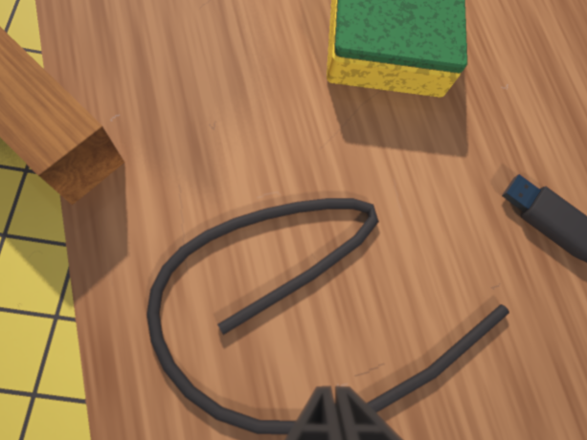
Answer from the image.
Compute the norm of the vector from the block @ x=46, y=122 to the USB stick @ x=556, y=219.
About 0.206 m.
Report the depth value at the USB stick @ x=556, y=219.
About 0.196 m.
Camera distance of the block @ x=46, y=122?
About 0.161 m.
Quick one: depth of the sponge @ x=397, y=39?
About 0.194 m.
Is point x=149, y=175 at less than 0.34 m from the camera? True or false?
True.
